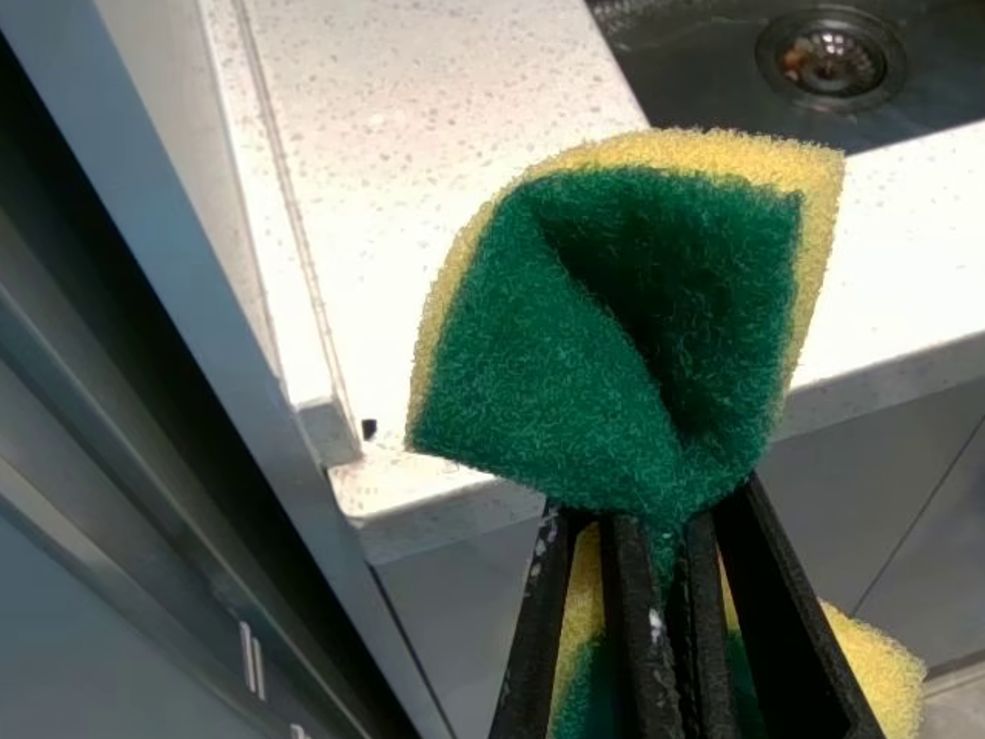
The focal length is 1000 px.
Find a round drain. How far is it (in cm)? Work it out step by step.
Pixel: (831, 60)
Edges: (756, 58), (905, 58)
Apparent size = 905 - 756 = 149 px
Actual size ≈ 11.7 cm
Depth = focal length · actual size / apparent size = 1000 · 11.7 / 149 = 78.5 cm
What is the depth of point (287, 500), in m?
0.35
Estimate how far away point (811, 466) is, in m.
0.50
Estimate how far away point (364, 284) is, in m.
0.39
